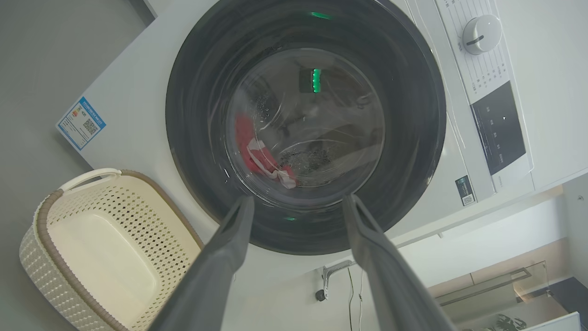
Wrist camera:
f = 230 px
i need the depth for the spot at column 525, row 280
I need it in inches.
roughly 78.0 inches
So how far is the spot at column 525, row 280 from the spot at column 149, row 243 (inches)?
roughly 120.9 inches
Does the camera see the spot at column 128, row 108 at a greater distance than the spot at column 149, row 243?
nope
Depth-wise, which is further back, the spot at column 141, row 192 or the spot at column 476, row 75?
the spot at column 141, row 192
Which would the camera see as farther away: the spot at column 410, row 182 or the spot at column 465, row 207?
the spot at column 465, row 207
